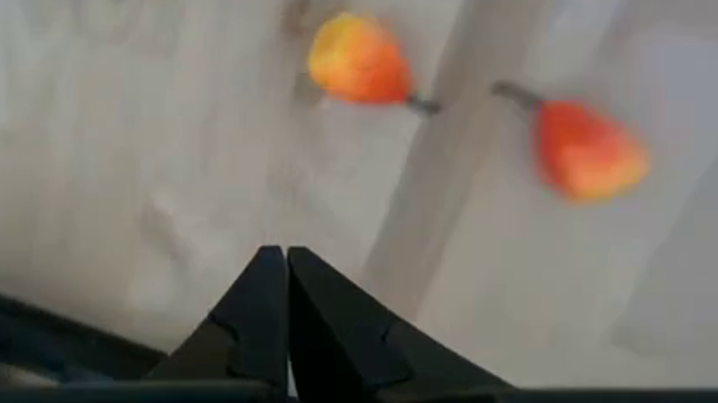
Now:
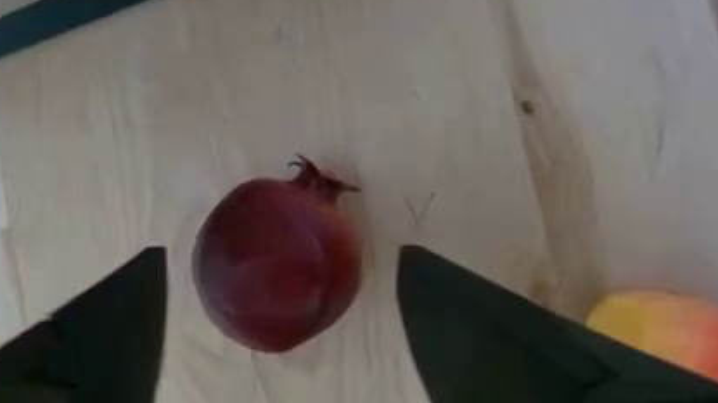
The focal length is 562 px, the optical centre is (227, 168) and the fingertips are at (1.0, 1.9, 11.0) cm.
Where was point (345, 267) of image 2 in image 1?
out of view
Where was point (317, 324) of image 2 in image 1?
out of view
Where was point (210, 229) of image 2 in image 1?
out of view
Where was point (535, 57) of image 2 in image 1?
out of view
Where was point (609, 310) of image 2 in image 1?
[330, 24]
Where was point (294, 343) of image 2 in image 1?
out of view
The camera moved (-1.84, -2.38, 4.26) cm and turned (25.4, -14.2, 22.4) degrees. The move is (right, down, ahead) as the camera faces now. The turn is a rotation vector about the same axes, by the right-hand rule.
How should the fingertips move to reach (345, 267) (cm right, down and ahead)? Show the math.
Match in image 1: out of view, so can't triangulate
Depth by eye ≈ 15.4 cm
Right of the camera = (x − centre x) × depth ÷ focal length = (345 − 227) × 15.4 ÷ 562 = 3.2 cm
Down from the camera = (y − centre y) × depth ÷ focal length = (267 − 168) × 15.4 ÷ 562 = 2.7 cm
Offset = (right, down, depth) − fingertips = (3.2, 2.7, 15.4) − (1.0, 1.9, 11.0) = (2.2, 0.8, 4.4) cm
If I closed now, would that point be between the fingertips? no
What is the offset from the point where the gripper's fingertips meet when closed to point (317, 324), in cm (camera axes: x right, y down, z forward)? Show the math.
Match in image 1: out of view, so can't triangulate
Depth by eye ≈ 15.2 cm
Right of the camera = (x − centre x) × depth ÷ focal length = (317 − 227) × 15.2 ÷ 562 = 2.4 cm
Down from the camera = (y − centre y) × depth ÷ focal length = (324 − 168) × 15.2 ÷ 562 = 4.2 cm
Offset = (right, down, depth) − fingertips = (2.4, 4.2, 15.2) − (1.0, 1.9, 11.0) = (1.4, 2.3, 4.2) cm
If I closed now, would that point be between the fingertips? no
